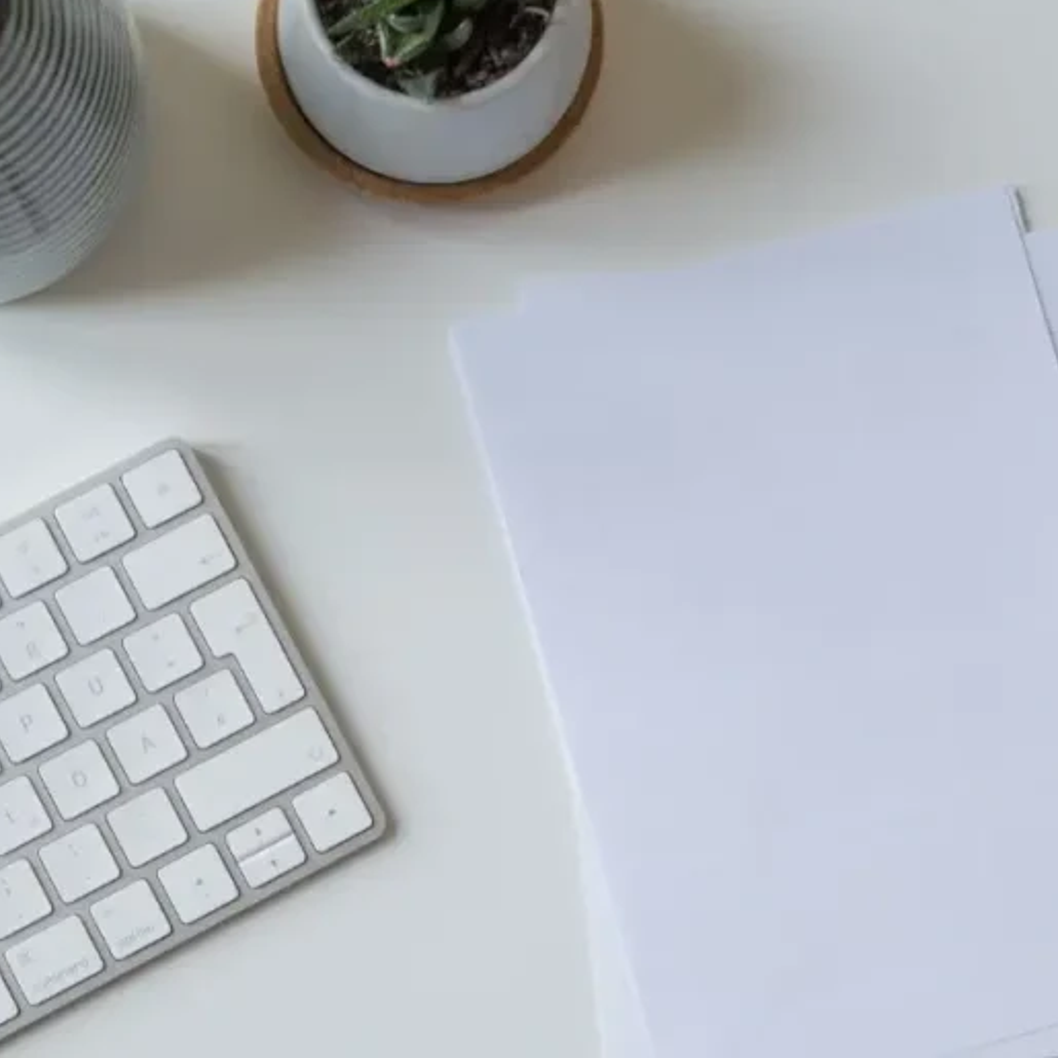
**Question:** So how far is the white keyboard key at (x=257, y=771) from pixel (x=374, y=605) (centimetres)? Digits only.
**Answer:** 5.3

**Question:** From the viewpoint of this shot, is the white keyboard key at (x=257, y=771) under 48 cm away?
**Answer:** no

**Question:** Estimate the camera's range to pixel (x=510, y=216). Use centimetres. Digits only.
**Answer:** 79.9

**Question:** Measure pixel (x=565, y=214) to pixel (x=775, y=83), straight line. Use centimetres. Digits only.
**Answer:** 6.6

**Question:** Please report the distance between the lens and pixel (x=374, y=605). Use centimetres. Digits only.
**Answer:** 78.5

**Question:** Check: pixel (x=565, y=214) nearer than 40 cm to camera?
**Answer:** no

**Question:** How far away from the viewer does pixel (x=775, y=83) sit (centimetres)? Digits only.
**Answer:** 80.8

